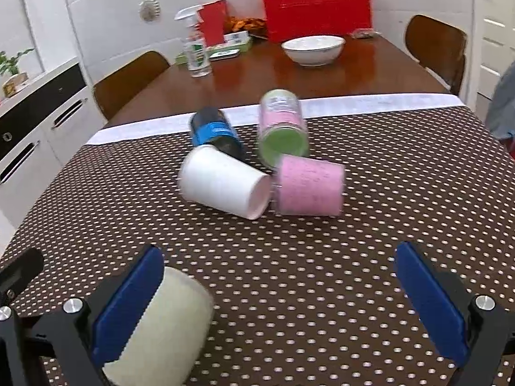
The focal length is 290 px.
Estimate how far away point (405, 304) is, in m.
0.214
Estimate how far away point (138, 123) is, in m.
0.616
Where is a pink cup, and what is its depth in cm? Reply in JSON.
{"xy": [309, 185], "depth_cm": 28.6}
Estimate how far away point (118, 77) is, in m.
0.877
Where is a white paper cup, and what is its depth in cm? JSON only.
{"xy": [213, 179], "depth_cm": 31.2}
